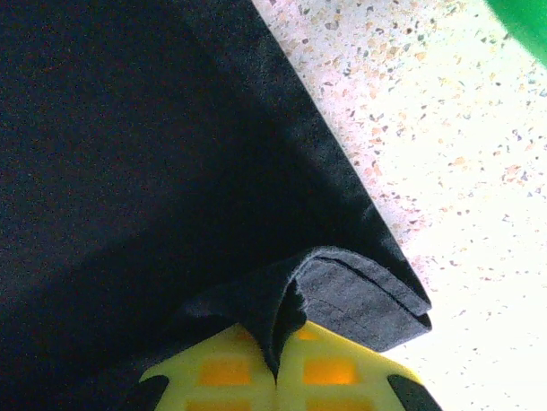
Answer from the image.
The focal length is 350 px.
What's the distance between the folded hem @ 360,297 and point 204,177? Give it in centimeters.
8.2 centimeters
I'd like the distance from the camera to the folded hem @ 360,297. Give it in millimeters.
147 millimeters
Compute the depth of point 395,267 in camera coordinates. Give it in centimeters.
15.0 centimeters
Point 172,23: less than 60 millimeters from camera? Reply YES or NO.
NO
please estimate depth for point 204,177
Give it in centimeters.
14.6 centimeters
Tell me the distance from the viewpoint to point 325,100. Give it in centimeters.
12.9 centimeters
